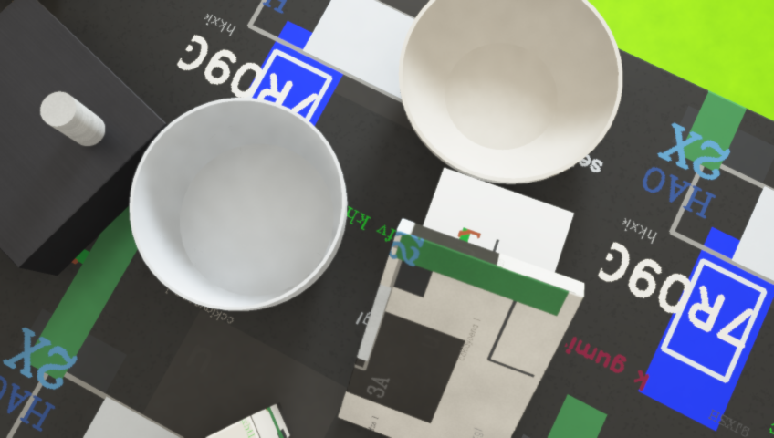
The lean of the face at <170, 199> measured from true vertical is 19 degrees.
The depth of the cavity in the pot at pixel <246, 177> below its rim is 0.048m.
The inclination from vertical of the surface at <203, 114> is 1 degree.
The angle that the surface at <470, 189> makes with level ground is 0 degrees.
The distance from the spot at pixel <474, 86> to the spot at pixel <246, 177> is 0.138m.
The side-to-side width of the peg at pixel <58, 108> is 0.017m.
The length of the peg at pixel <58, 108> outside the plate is 0.034m.
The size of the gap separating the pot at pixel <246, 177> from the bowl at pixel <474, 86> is 0.044m.
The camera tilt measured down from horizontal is 80 degrees.
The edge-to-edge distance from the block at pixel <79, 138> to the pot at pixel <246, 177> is 0.008m.
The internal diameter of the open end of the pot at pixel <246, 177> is 0.101m.
